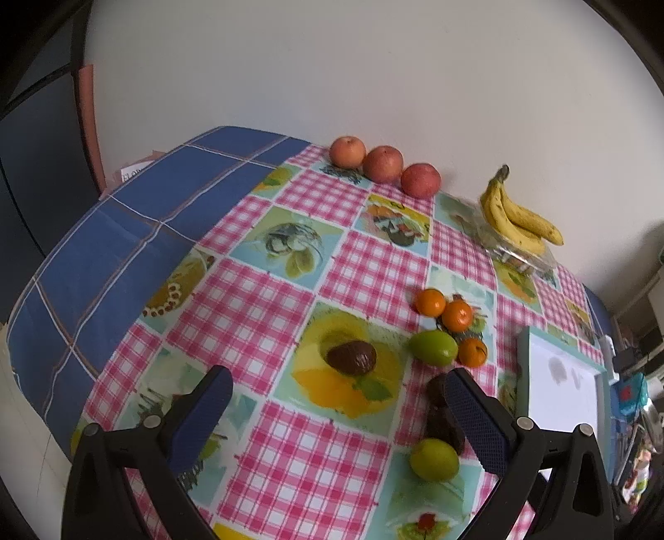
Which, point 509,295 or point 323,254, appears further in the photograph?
point 509,295

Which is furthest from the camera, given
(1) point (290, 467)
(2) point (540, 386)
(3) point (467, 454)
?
(2) point (540, 386)

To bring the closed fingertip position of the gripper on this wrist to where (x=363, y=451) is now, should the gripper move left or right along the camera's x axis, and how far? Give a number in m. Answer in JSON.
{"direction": "right", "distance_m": 0.024}

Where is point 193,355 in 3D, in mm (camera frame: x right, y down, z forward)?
(-137, 61, 212)

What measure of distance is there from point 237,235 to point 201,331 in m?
0.14

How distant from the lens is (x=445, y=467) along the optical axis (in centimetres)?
16.4

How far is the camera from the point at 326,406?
8.41 inches

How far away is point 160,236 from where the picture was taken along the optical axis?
0.28 meters

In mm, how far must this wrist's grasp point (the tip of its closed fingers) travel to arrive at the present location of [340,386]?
111

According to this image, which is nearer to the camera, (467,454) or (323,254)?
(467,454)

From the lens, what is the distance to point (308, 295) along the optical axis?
277 millimetres

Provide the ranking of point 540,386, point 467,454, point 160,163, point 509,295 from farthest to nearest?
1. point 160,163
2. point 509,295
3. point 540,386
4. point 467,454

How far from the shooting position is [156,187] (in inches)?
13.40

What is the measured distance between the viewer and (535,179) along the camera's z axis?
38.1cm

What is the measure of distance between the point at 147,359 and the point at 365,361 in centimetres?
21.5

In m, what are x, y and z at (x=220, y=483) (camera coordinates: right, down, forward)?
(-0.097, 0.159, 0.151)

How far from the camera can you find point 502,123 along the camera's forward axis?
0.34 meters

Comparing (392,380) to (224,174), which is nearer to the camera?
(392,380)

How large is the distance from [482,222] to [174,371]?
483 millimetres

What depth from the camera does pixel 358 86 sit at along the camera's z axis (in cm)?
39.4

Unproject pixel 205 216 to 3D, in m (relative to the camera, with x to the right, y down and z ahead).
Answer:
(-0.187, -0.108, 0.318)

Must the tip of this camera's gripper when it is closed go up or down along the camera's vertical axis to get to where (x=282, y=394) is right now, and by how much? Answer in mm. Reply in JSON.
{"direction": "down", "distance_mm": 56}

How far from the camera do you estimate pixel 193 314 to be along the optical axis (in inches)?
9.27

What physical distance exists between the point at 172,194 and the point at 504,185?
641 mm

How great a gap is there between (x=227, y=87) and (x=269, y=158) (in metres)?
0.29

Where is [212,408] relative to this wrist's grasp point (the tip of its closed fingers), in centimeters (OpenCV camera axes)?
(-4.8, 1.1, -4.6)

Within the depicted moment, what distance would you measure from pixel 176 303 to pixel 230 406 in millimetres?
127
